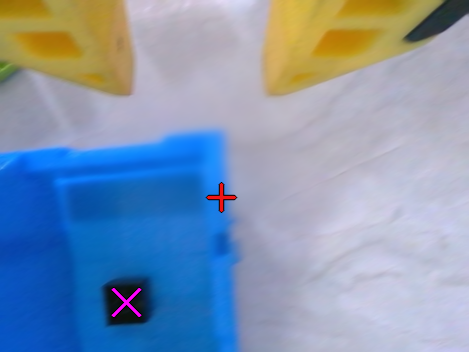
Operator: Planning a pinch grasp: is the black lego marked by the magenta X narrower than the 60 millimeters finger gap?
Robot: yes
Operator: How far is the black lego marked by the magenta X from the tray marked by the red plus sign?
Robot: ~141 millimeters
